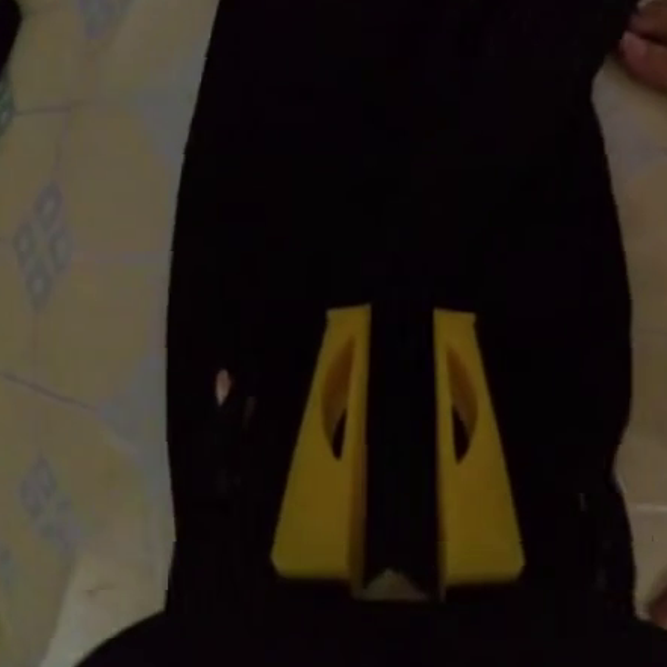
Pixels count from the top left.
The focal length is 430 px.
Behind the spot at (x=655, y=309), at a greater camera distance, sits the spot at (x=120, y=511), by 0.124 m.
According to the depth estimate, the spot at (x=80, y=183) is 0.350 m from the camera.
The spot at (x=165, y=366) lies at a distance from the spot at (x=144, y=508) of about 0.138 m.
